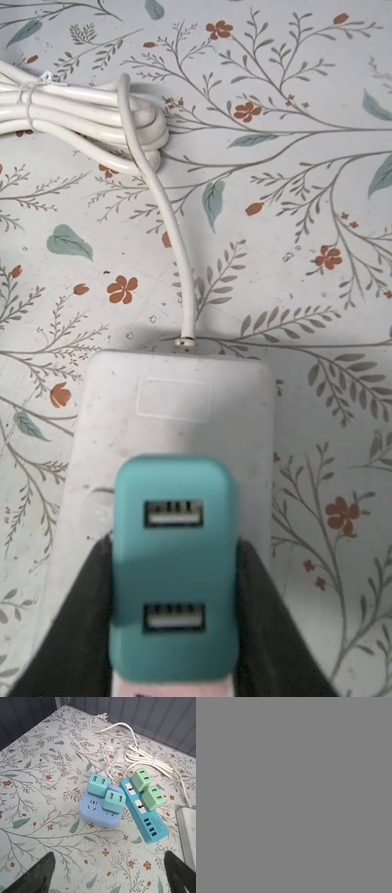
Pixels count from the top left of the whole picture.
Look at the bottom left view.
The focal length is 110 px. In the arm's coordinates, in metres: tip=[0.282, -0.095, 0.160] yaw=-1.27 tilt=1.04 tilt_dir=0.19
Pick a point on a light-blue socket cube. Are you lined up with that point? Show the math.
Light-blue socket cube: at (99, 814)
Where the gripper would land if it went straight down: (94, 864)
Offset right in the picture ~ 0.003 m
Offset up in the picture ~ 0.088 m
Picture right, in the arm's axes = (cos(yaw), sin(yaw)) = (cos(-1.27), sin(-1.27)) = (0.296, -0.955)
Picture up, in the arm's axes = (-sin(yaw), cos(yaw)) = (0.955, 0.296)
Move = offset right * picture right + offset up * picture up = 0.003 * (0.296, -0.955) + 0.088 * (0.955, 0.296) = (0.085, 0.023) m
Goal = tip + move = (0.282, -0.095) + (0.085, 0.023) = (0.367, -0.072) m
Length of the move = sqrt(0.085**2 + 0.023**2) = 0.088 m
Lined up (within 0.02 m)? 0.088 >= 0.02, so no
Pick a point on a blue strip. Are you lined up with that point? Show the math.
Blue strip: at (148, 822)
Where the gripper would land if it went straight down: (94, 864)
Offset right in the picture ~ 0.113 m
Offset up in the picture ~ 0.077 m
Picture right, in the arm's axes = (cos(yaw), sin(yaw)) = (cos(-1.27), sin(-1.27)) = (0.296, -0.955)
Picture up, in the arm's axes = (-sin(yaw), cos(yaw)) = (0.955, 0.296)
Move = offset right * picture right + offset up * picture up = 0.113 * (0.296, -0.955) + 0.077 * (0.955, 0.296) = (0.107, -0.085) m
Goal = tip + move = (0.282, -0.095) + (0.107, -0.085) = (0.389, -0.180) m
Length of the move = sqrt(0.107**2 + (-0.085)**2) = 0.137 m
Lined up (within 0.02 m)? 0.137 >= 0.02, so no
